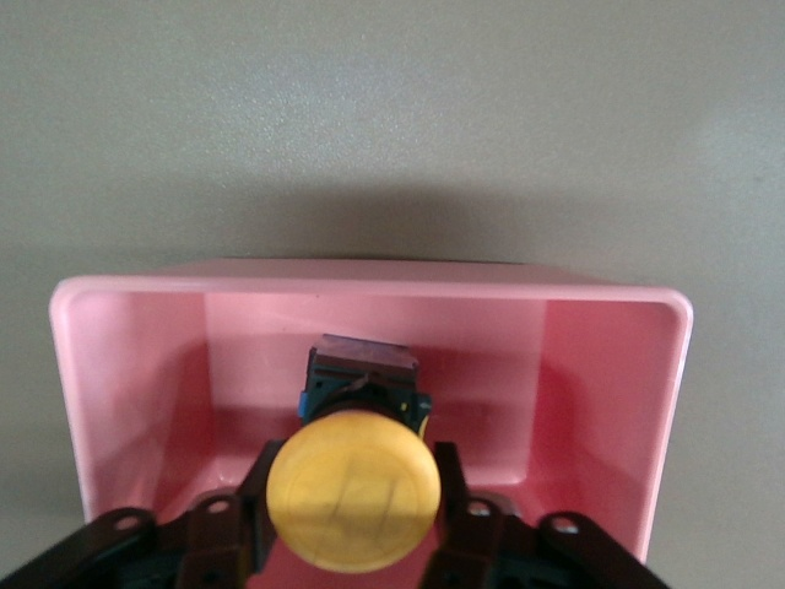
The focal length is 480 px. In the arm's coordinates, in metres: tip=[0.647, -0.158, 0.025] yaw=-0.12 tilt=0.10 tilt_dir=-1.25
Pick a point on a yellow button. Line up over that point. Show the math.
Yellow button: at (352, 491)
Going straight down, the gripper lands at: (364, 469)
Gap right in the picture ≈ -0.002 m
Gap up in the picture ≈ 0.025 m (measured parallel to the ground, though from here the point appears below the landing spot)
Picture right, in the arm's axes = (cos(yaw), sin(yaw)) = (cos(-0.12), sin(-0.12)) = (0.993, -0.120)
Picture up, in the arm's axes = (-sin(yaw), cos(yaw)) = (0.120, 0.993)
Move = gap right · picture right + gap up · picture up = -0.002 · (0.993, -0.120) + 0.025 · (0.120, 0.993) = (0.001, 0.025) m
Goal = tip + move = (0.647, -0.158) + (0.001, 0.025) = (0.648, -0.133) m
Distance to move = √(0.001² + 0.025²) = 0.025 m
Lined up before moving (within 0.02 m)? 0.025 ≥ 0.02, so no
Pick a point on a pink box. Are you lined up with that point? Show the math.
Pink box: at (135, 367)
Going straight down, the gripper lands at: (364, 469)
Gap right in the picture ≈ -0.061 m
Gap up in the picture ≈ 0.047 m
Picture right, in the arm's axes = (cos(yaw), sin(yaw)) = (cos(-0.12), sin(-0.12)) = (0.993, -0.120)
Picture up, in the arm's axes = (-sin(yaw), cos(yaw)) = (0.120, 0.993)
Move = gap right · picture right + gap up · picture up = -0.061 · (0.993, -0.120) + 0.047 · (0.120, 0.993) = (-0.055, 0.054) m
Goal = tip + move = (0.647, -0.158) + (-0.055, 0.054) = (0.592, -0.104) m
Distance to move = √((-0.055)² + 0.054²) = 0.077 m
Lined up (within 0.02 m)? 0.077 ≥ 0.02, so no
